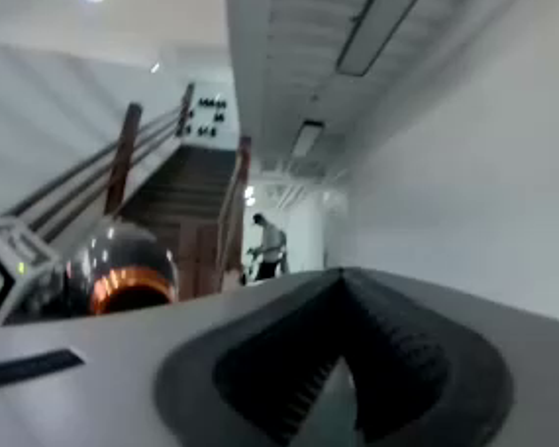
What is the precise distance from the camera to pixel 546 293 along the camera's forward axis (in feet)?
2.799

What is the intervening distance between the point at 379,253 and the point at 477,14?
174.2 centimetres

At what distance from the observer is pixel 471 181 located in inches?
47.03

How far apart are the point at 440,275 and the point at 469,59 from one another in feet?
3.801

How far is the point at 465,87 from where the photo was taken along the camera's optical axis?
1.126 metres

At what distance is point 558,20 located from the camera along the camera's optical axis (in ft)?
1.853

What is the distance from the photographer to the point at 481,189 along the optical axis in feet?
3.721

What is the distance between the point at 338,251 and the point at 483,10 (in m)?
2.471

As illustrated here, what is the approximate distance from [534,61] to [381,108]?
131.7cm

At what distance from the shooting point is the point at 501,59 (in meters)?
0.875

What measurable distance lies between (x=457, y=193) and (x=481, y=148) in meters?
0.275

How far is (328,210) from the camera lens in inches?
126.95

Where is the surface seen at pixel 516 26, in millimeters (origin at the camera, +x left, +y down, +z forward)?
(-937, -726, 745)

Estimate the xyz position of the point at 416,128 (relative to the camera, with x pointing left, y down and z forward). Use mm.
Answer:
(-819, -539, 1580)

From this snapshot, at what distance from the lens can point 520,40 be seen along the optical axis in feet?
2.456

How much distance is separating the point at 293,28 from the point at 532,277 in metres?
1.588

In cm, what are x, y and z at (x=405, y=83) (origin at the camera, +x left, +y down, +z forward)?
(-80.3, -87.9, 163.8)

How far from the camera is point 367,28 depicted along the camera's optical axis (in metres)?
1.086
